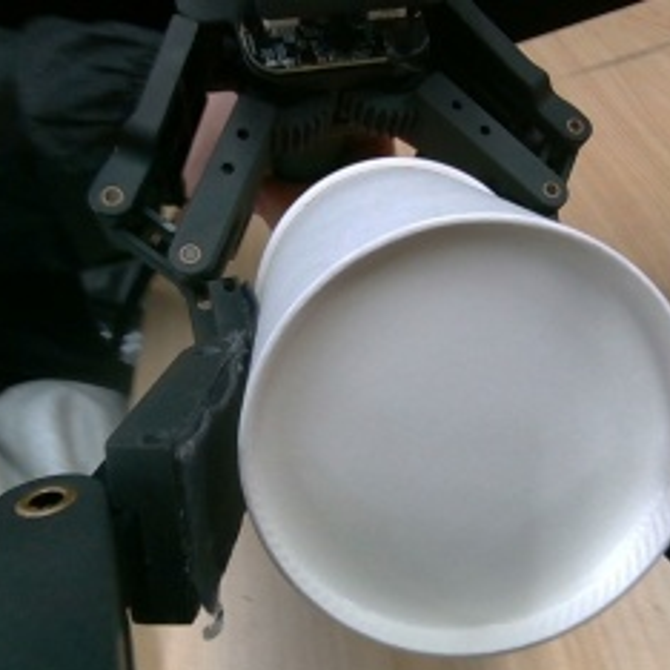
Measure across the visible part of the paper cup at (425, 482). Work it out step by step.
Actual size ≈ 5.3 cm
Edge pixels: (353, 628), (555, 223)
Size in pixels = √((555 - 353)² + (628 - 223)²) = 453 px
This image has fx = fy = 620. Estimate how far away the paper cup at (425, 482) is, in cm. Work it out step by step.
Depth = focal length × actual size / size in pixels = 620 × 5.3 / 453 = 7.3 cm
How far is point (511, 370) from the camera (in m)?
0.07
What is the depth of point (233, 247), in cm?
15.7
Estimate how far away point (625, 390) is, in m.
0.07
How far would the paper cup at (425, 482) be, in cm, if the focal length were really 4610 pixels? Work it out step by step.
Depth = focal length × actual size / size in pixels = 4610 × 5.3 / 453 = 53.9 cm
